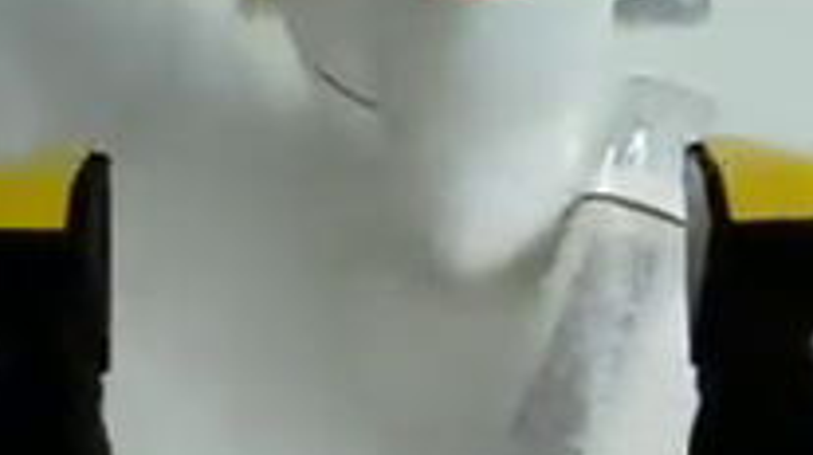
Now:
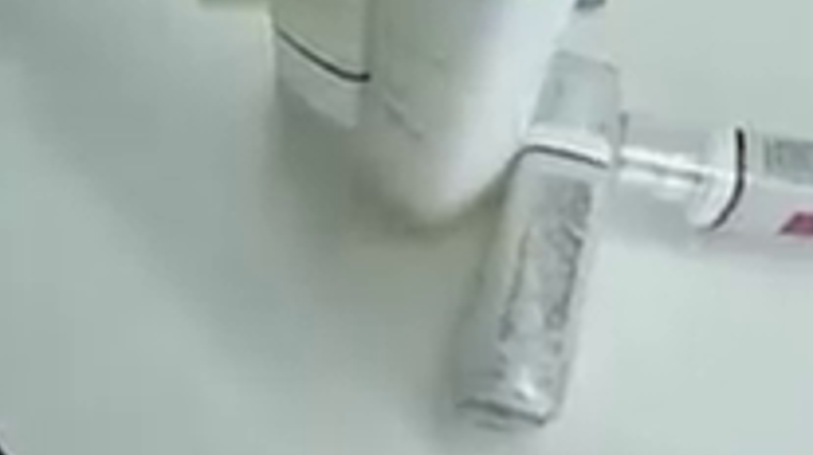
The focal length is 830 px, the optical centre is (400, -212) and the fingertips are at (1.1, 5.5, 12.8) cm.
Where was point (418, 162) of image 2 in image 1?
[431, 208]
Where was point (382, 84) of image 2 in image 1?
[390, 113]
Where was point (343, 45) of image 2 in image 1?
[354, 65]
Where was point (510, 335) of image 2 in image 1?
[541, 429]
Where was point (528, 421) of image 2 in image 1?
out of view
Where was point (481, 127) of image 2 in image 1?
[490, 165]
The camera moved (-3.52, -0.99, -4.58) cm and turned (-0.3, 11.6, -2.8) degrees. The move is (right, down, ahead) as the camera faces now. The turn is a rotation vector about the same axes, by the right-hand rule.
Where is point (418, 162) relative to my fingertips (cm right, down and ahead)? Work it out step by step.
Match in image 1: (431, 208)
Lens distortion: noticeable, but triangulation still works here
Corrected for the turn = (431, 208) rotated by (0.3, -11.6, 2.8) degrees = (241, 206)
Parallax in x = 241 - 418 = -177 px
Pixels from centre = 241 - 400 = -159 px
Depth = (focal length × move right - pixels from centre × move ahead) / parallax = (830 × (-3.52) - (-159) × (-4.58)) / (-177) = (-2921.6 - 728.22) / (-177) = -3649.82 / (-177) = 20.6 cm
Right of the camera ≈ 0.5 cm
Down from the camera ≈ 10.0 cm
From the fingertips = (right, down, depth) - fingertips = (0.5, 10.0, 20.6) - (1.1, 5.5, 12.8) = (-0.6, 4.5, 7.8) cm
Between the fingers? no
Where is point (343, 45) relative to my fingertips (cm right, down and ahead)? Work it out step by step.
Match in image 1: (354, 65)
Lens distortion: small
Corrected for the turn = (354, 65) rotated by (0.3, -11.6, 2.8) degrees = (167, 63)
Parallax in x = 167 - 343 = -176 px
Pixels from centre = 167 - 400 = -233 px
Depth = (focal length × move right - pixels from centre × move ahead) / parallax = (830 × (-3.52) - (-233) × (-4.58)) / (-176) = (-2921.6 - 1067.14) / (-176) = -3988.74 / (-176) = 22.7 cm
Right of the camera ≈ -1.6 cm
Down from the camera ≈ 7.3 cm
From the fingertips = (right, down, depth) - fingertips = (-1.6, 7.3, 22.7) - (1.1, 5.5, 12.8) = (-2.7, 1.8, 9.9) cm
Between the fingers? no
